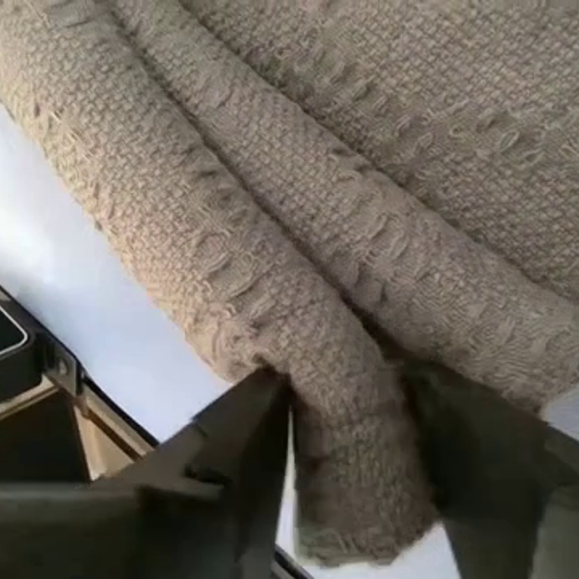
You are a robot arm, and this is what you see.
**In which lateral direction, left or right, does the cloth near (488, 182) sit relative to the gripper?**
Right

